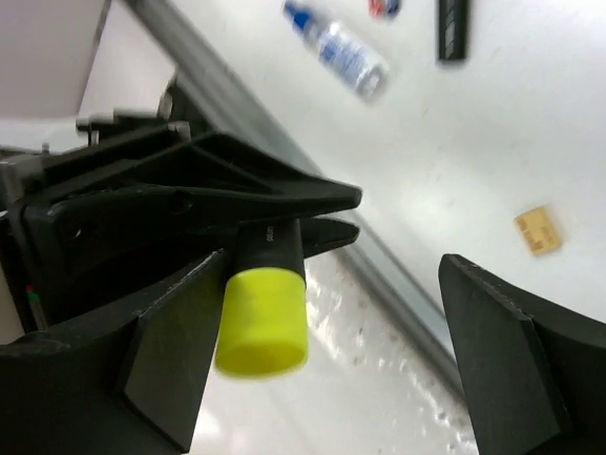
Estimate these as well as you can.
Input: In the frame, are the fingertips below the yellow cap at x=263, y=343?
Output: no
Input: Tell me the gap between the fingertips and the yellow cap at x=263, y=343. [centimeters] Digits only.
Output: 4.2
